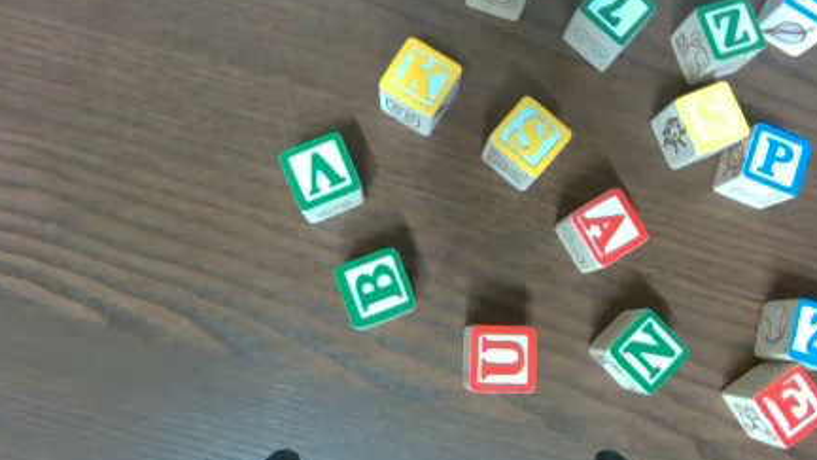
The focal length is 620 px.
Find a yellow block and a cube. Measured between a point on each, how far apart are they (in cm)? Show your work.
Yellow block: pixel (530, 137), depth ≈ 29.2 cm
Cube: pixel (420, 82), depth ≈ 29.1 cm
Difference in the image plane ≈ 5.8 cm
Depth difference = 29.2 - 29.1 = 0.1 cm
Distance = √(difference in the image plane² + depth difference²) = √(5.8² + 0.1²) = 5.8 cm
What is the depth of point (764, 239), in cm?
32.8
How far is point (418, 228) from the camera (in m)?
0.314
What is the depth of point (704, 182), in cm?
32.9
